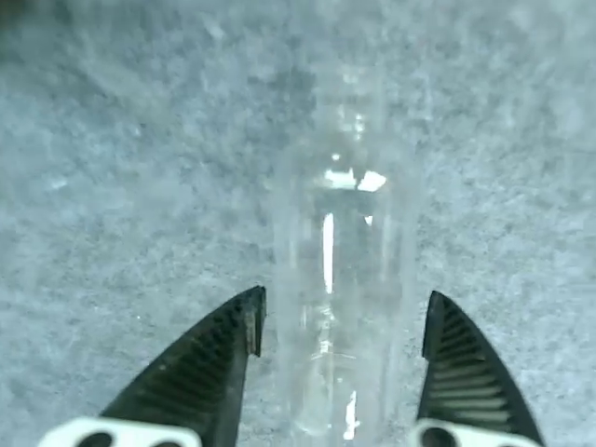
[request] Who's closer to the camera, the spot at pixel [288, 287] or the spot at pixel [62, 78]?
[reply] The spot at pixel [62, 78]
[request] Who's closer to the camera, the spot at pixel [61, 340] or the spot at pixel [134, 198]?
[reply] The spot at pixel [134, 198]
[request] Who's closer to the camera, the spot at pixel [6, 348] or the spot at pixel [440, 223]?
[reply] The spot at pixel [440, 223]
